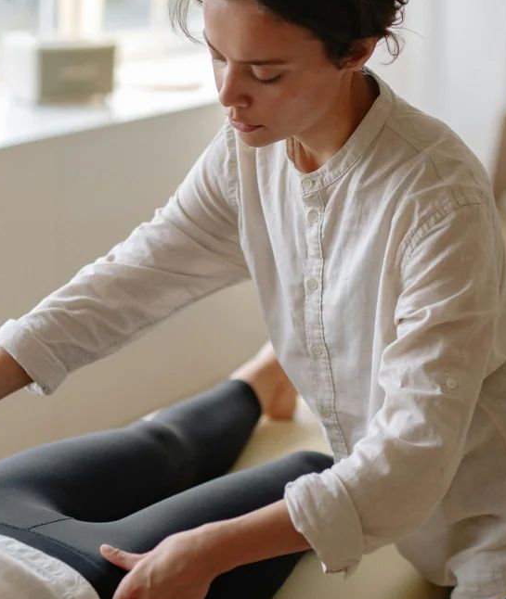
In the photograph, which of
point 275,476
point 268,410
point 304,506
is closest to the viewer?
point 304,506

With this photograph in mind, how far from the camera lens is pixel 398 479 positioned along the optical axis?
1061 mm

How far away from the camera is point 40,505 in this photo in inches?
53.3

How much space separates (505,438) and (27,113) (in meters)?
1.52

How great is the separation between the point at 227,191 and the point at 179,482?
449 mm

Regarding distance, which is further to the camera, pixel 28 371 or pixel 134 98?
pixel 134 98

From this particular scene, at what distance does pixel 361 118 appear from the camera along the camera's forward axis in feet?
4.08

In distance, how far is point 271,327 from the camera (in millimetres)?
1383

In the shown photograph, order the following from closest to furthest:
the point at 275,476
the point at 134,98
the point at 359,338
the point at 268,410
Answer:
1. the point at 359,338
2. the point at 275,476
3. the point at 268,410
4. the point at 134,98

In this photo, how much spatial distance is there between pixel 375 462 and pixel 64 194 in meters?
1.35

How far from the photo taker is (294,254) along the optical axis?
132 cm

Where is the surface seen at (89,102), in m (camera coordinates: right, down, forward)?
(-0.38, -0.46, 2.56)

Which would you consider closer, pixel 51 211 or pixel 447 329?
pixel 447 329

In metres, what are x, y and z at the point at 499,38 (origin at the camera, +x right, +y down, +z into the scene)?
(0.67, -0.71, 3.02)

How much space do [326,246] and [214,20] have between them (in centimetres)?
30

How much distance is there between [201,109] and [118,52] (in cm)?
27

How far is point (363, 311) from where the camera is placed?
1.23m

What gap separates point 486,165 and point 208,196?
6.49 feet

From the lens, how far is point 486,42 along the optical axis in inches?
119

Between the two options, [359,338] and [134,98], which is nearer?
[359,338]

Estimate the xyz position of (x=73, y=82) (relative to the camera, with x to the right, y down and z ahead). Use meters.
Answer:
(-0.41, -0.49, 2.52)

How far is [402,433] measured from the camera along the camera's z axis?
1.07 meters

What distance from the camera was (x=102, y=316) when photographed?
141 cm
